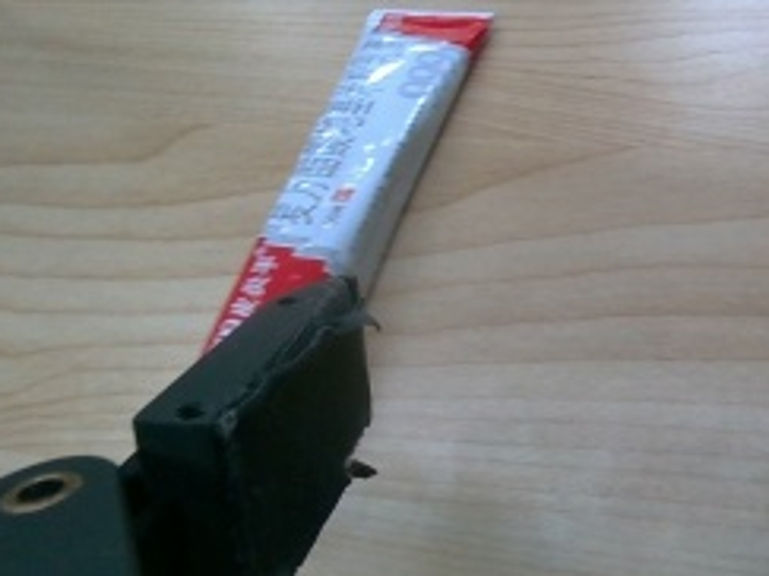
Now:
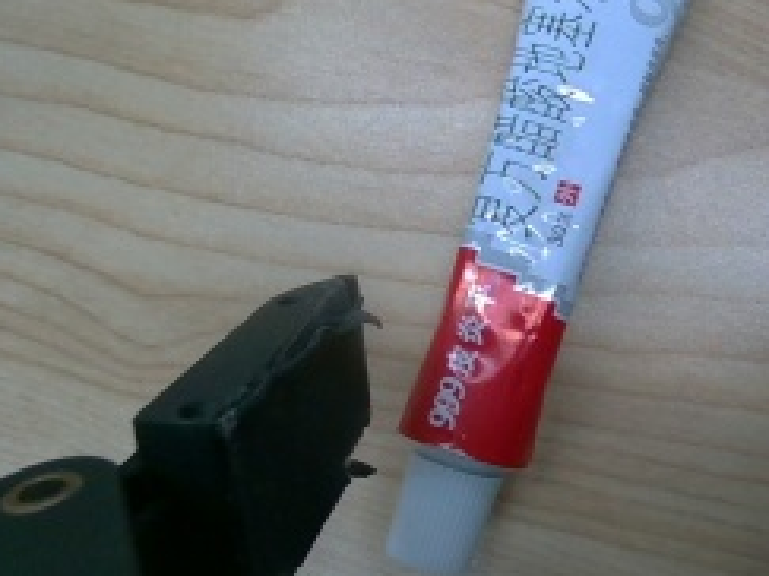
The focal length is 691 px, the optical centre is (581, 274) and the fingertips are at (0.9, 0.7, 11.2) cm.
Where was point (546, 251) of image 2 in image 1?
[322, 229]
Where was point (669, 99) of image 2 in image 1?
[449, 159]
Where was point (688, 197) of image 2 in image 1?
[465, 216]
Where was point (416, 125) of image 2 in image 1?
[253, 204]
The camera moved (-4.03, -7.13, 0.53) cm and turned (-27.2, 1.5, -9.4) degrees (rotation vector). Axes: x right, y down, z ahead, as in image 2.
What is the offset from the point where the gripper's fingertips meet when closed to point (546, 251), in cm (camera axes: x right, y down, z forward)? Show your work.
Same point in image 1: (322, 229)
Lens distortion: small
Corrected for the turn = (322, 229) rotated by (27.2, -1.5, 9.4) degrees = (295, -198)
Parallax in y = -198 - 251 = -449 px
Pixels from centre = -198 - 274 = -472 px
Depth = (focal length * move down - pixels from centre * move ahead) / parallax = (691 * (-7.13) - (-472) * 0.53) / (-449) = (-4926.83 - (-250.16)) / (-449) = -4676.67 / (-449) = 10.4 cm
Right of the camera = (x - centre x) * depth / focal length = (546 - 581) * 10.4 / 691 = -0.5 cm
Down from the camera = (y - centre y) * depth / focal length = (251 - 274) * 10.4 / 691 = -0.3 cm
Offset = (right, down, depth) - fingertips = (-0.5, -0.3, 10.4) - (0.9, 0.7, 11.2) = (-1.4, -1.0, -0.8) cm
If I closed now, would that point be between the fingertips? maybe
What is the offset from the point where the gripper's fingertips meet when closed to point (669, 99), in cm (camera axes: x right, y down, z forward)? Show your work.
Same point in image 1: (449, 159)
Lens distortion: small
Corrected for the turn = (449, 159) rotated by (27.2, -1.5, 9.4) degrees = (453, -270)
Parallax in y = -270 - 99 = -369 px
Pixels from centre = -270 - 274 = -544 px
Depth = (focal length * move down - pixels from centre * move ahead) / parallax = (691 * (-7.13) - (-544) * 0.53) / (-369) = (-4926.83 - (-288.32)) / (-369) = -4638.51 / (-369) = 12.6 cm
Right of the camera = (x - centre x) * depth / focal length = (669 - 581) * 12.6 / 691 = 1.6 cm
Down from the camera = (y - centre y) * depth / focal length = (99 - 274) * 12.6 / 691 = -3.2 cm
Offset = (right, down, depth) - fingertips = (1.6, -3.2, 12.6) - (0.9, 0.7, 11.2) = (0.7, -3.9, 1.4) cm
If I closed now, would that point be between the fingertips? no
